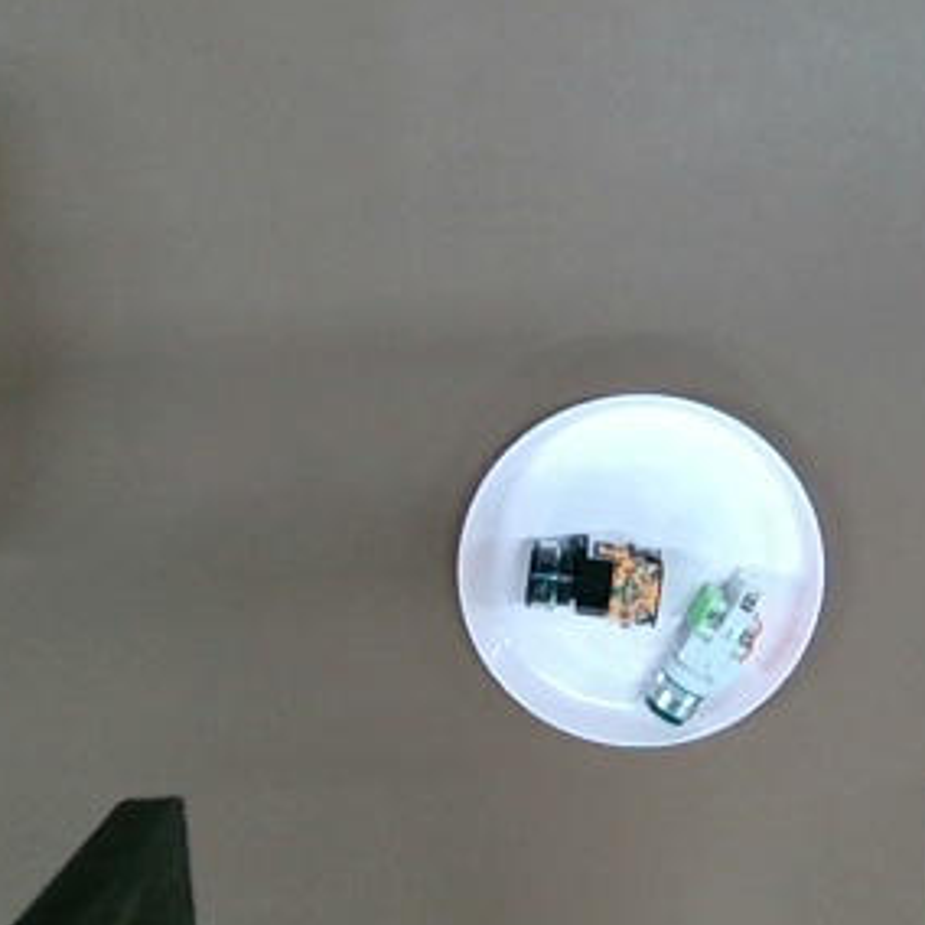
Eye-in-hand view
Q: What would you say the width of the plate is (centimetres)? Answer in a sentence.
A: That'd be about 18.4 centimeters.
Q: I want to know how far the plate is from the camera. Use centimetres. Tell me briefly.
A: 63.9 centimeters.
